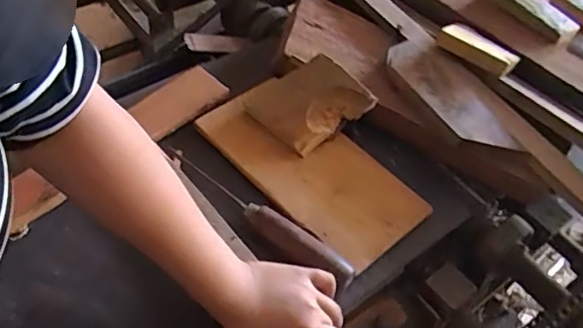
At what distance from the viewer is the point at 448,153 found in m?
0.669

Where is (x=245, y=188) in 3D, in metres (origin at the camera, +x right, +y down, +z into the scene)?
(-0.054, 0.029, 0.627)

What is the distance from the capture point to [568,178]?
2.025 feet

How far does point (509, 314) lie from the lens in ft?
2.439

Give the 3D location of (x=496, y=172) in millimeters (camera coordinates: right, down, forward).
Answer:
(252, 11, 649)

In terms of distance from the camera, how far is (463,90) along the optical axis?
0.690 m

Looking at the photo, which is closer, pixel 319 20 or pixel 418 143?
pixel 418 143

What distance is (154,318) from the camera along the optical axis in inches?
20.88

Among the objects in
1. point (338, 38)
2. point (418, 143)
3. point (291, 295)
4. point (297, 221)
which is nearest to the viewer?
point (291, 295)

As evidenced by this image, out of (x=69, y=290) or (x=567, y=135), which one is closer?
(x=69, y=290)

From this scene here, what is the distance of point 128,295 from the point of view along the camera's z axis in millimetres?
539

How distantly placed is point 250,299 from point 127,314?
0.454ft

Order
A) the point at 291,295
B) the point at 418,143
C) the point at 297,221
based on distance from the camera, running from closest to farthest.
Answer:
the point at 291,295, the point at 297,221, the point at 418,143

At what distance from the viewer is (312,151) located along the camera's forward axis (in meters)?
0.661

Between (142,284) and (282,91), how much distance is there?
29.7cm

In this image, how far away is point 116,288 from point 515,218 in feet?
1.544

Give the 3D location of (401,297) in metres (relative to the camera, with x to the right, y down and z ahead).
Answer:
(0.129, 0.157, 0.619)

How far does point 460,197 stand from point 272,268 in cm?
27.5

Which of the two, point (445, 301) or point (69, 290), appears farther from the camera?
point (445, 301)

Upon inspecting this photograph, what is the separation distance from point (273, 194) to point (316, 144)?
8.7 centimetres

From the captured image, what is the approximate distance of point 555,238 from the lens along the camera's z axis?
703mm

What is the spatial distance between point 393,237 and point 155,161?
0.998ft

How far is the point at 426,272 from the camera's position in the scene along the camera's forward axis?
64.0cm
